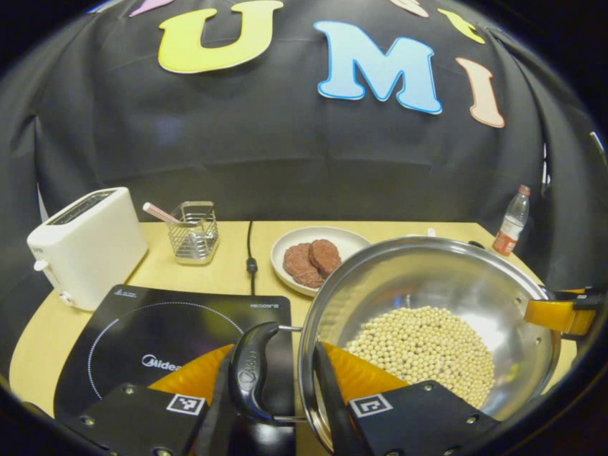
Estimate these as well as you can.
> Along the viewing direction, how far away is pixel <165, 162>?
0.496 metres
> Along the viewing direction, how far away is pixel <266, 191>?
0.584 metres
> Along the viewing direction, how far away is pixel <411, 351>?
0.170 metres
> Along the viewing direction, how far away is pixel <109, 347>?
0.156 metres
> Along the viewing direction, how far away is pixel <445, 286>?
0.225 metres
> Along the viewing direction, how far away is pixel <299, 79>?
0.447 metres
